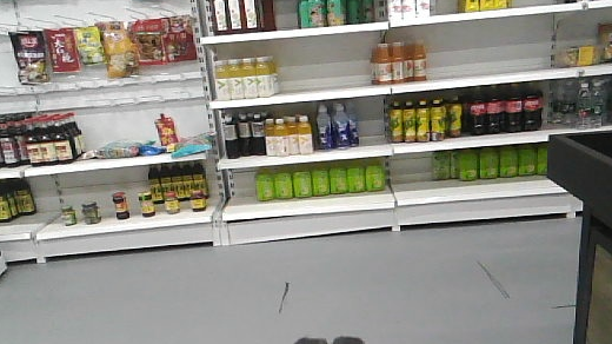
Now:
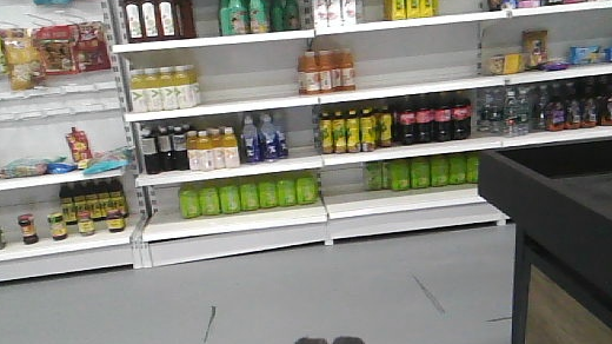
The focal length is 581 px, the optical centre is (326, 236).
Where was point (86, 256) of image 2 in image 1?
[171, 232]
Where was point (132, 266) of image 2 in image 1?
[212, 244]
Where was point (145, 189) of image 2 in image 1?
[224, 172]
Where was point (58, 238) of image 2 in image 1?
[147, 215]
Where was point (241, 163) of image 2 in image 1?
[315, 149]
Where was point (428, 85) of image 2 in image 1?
[500, 76]
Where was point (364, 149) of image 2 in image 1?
[433, 138]
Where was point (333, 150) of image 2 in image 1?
[403, 139]
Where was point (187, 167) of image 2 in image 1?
[264, 153]
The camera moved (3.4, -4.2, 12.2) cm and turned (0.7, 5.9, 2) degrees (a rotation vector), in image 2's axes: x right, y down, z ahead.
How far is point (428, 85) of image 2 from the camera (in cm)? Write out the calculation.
Same point in image 1: (500, 76)
Lens distortion: small
Without the rotation = (500, 76) rotated by (-0.7, -5.9, -2) degrees = (431, 83)
Parallax in x = 431 - 428 = 3 px, too small to triangulate
Estimated depth: about 281.3 cm
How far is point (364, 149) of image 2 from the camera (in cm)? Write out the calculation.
Same point in image 1: (433, 138)
Lens distortion: small
Without the rotation = (433, 138) rotated by (-0.7, -5.9, -2) degrees = (369, 144)
Parallax in x = 369 - 364 = 5 px, too small to triangulate
Estimated depth: about 287.4 cm
